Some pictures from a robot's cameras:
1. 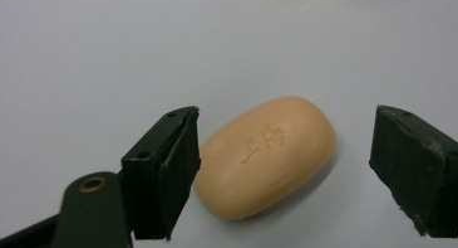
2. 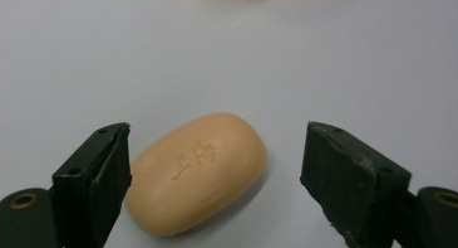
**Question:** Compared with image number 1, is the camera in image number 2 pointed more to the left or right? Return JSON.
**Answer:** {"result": "right"}

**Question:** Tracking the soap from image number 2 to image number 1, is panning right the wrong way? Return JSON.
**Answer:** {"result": "no"}

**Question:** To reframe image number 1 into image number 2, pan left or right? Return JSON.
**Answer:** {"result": "right"}

